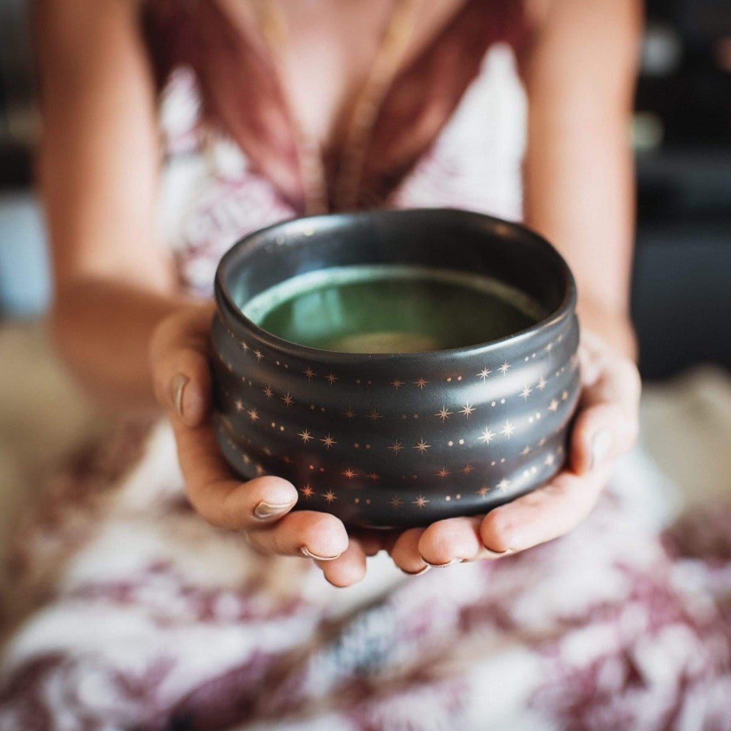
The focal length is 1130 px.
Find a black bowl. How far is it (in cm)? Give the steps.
Position in the image: (397, 396)
Edges: (215, 370), (578, 381)
Size in pixels = √((578 − 215)² + (381 − 370)²) = 363 px
Real size ≈ 12.1 cm
Depth = focal length × real size ÷ size in pixels = 1130 × 12.1 ÷ 363 = 37.7 cm
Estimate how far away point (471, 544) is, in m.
0.38
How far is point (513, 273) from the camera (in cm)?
43.5
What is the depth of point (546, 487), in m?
0.41
